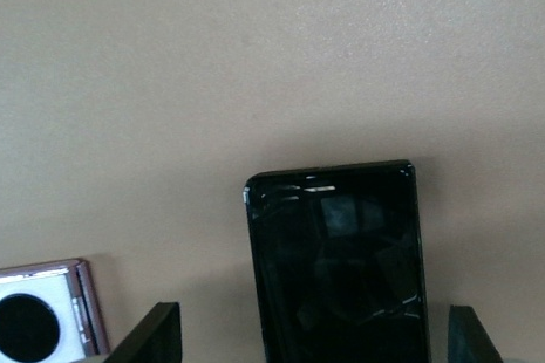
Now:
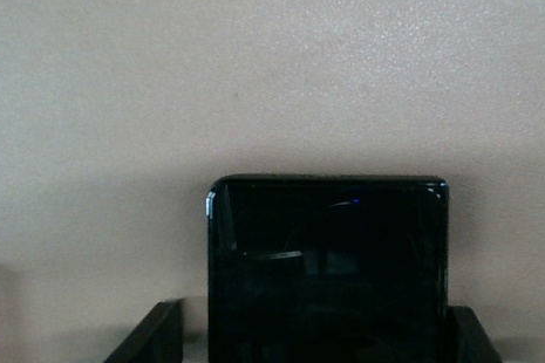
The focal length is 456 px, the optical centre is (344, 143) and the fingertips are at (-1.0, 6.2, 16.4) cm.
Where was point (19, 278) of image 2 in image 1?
[117, 261]
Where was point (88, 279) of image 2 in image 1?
[166, 258]
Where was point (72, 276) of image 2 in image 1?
[154, 257]
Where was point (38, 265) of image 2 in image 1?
[129, 251]
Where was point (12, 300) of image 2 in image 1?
[115, 278]
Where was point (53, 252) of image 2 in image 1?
[138, 241]
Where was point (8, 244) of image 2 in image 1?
[107, 238]
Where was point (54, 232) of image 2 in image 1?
[137, 226]
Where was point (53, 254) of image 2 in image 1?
[139, 242]
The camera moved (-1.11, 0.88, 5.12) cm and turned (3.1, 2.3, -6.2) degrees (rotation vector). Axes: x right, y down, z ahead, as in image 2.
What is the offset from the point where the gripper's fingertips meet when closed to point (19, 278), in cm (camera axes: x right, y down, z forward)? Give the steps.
In image 1: (117, 261)
Lens distortion: small
With the camera's turn undone = (117, 261) rotated by (-3.1, -2.3, 6.2) degrees = (77, 263)
Disparity in x = 77 - 19 = 58 px
Pixels from centre = 77 - 344 = -267 px
Depth = (focal length * move right - pixels from centre * move ahead) / disparity = (456 * (-1.11) - (-267) * 5.12) / 58 = (-506.16 - (-1367.04)) / 58 = 860.88 / 58 = 14.8 cm
Right of the camera ≈ -10.7 cm
Down from the camera ≈ 4.5 cm
Offset = (right, down, depth) - fingertips = (-10.7, 4.5, 14.8) - (-1.0, 6.2, 16.4) = (-9.7, -1.7, -1.6) cm
Would the fingertips close on that exact spot? no
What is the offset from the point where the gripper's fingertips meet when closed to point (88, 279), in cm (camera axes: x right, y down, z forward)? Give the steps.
In image 1: (166, 258)
Lens distortion: small
With the camera's turn undone = (166, 258) rotated by (-3.1, -2.3, 6.2) degrees = (129, 265)
Disparity in x = 129 - 88 = 41 px
Pixels from centre = 129 - 344 = -215 px
Depth = (focal length * move right - pixels from centre * move ahead) / disparity = (456 * (-1.11) - (-215) * 5.12) / 41 = (-506.16 - (-1100.8)) / 41 = 594.64 / 41 = 14.5 cm
Right of the camera = (x - centre x) * depth / focal length = (88 - 344) * 14.5 / 456 = -8.1 cm
Down from the camera = (y - centre y) * depth / focal length = (279 - 143) * 14.5 / 456 = 4.3 cm
Offset = (right, down, depth) - fingertips = (-8.1, 4.3, 14.5) - (-1.0, 6.2, 16.4) = (-7.1, -1.9, -1.9) cm
Would the fingertips close on that exact spot? no
